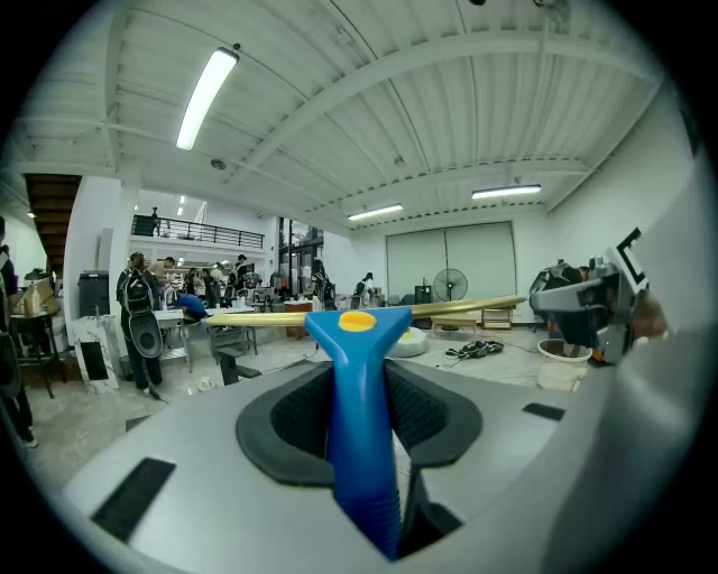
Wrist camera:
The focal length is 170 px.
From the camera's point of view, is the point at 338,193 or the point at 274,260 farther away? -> the point at 274,260
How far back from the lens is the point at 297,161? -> approx. 2.05 metres
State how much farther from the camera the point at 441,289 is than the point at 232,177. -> approx. 1.85 metres
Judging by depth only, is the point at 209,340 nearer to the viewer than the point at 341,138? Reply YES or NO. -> NO
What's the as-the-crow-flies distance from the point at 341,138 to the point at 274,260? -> approx. 5.21 metres
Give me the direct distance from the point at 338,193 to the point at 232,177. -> approx. 1.88 metres
